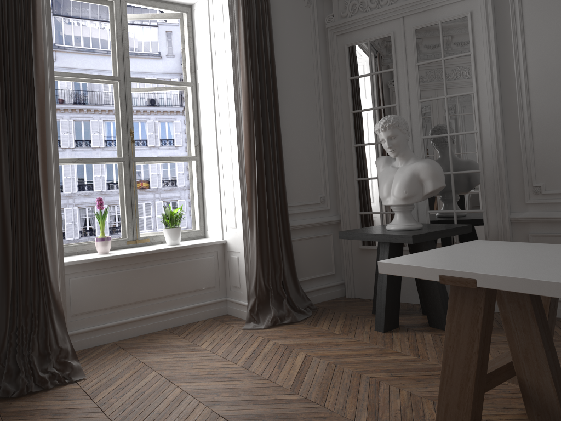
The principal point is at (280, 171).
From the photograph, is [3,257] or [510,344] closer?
[510,344]

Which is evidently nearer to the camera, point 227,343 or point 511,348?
point 511,348

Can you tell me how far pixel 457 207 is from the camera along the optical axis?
418 centimetres

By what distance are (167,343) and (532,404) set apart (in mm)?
2542

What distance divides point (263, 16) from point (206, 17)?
1.93 ft

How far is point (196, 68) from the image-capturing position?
4.83m

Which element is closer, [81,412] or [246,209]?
[81,412]

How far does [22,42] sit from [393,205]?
9.48ft

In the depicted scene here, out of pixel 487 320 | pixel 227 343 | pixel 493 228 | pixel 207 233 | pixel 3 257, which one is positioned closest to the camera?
pixel 487 320

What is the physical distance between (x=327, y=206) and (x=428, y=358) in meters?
2.02

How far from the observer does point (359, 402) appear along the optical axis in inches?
100

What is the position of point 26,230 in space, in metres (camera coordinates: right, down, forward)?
(-1.66, 0.39, 3.16)

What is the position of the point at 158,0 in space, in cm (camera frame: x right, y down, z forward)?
(-117, -164, 466)

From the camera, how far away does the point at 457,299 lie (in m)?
2.17

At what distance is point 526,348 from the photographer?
2.25 metres

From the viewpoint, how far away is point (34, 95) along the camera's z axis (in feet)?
10.8

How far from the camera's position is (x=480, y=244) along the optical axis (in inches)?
110

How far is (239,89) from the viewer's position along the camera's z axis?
4.31 m

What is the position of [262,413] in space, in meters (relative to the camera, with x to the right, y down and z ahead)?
(-0.09, 1.24, 2.49)

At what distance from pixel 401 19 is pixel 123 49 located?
101 inches

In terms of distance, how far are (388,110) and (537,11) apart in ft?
4.70

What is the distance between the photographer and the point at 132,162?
4378 mm

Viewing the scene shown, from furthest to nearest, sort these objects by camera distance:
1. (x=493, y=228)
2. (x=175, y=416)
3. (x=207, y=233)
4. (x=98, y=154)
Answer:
(x=98, y=154) → (x=207, y=233) → (x=493, y=228) → (x=175, y=416)
